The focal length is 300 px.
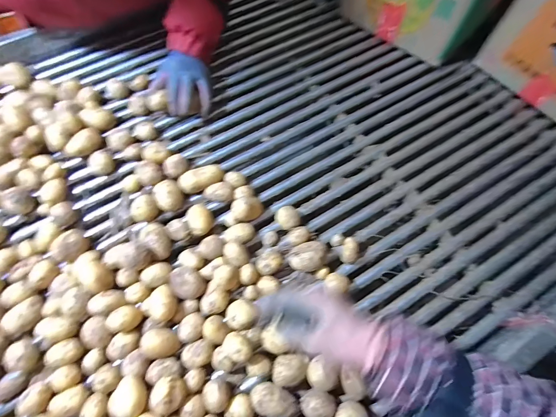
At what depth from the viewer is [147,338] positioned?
1.373ft

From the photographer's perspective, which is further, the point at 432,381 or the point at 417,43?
the point at 417,43

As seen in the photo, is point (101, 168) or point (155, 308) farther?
point (101, 168)

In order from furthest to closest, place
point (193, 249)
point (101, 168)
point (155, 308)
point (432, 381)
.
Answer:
point (101, 168) > point (193, 249) > point (155, 308) > point (432, 381)

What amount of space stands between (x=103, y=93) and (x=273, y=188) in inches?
15.85

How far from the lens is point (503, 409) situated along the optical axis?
26.7 cm

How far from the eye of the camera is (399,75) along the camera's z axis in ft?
2.171

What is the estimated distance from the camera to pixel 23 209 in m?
0.516

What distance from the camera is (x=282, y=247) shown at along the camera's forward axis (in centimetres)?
50.2

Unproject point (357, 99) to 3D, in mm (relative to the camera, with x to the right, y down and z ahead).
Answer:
(169, -232, 637)

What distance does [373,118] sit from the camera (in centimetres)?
61.7

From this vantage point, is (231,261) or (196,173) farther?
(196,173)

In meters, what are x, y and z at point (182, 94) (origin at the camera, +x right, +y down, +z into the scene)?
(-0.178, -0.213, 0.559)

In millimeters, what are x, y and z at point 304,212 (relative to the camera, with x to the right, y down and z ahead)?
(48, 8, 536)

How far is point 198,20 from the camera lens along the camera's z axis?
0.575 meters

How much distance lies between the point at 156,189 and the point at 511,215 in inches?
24.83

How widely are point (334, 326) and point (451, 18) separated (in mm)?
608

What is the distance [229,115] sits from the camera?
24.60 inches

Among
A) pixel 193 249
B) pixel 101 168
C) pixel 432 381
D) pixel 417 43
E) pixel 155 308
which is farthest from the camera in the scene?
pixel 417 43

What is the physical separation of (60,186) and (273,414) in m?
0.507

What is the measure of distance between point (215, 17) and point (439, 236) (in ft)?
1.945

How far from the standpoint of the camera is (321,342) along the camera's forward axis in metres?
0.322

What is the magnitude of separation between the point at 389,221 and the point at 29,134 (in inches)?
26.13
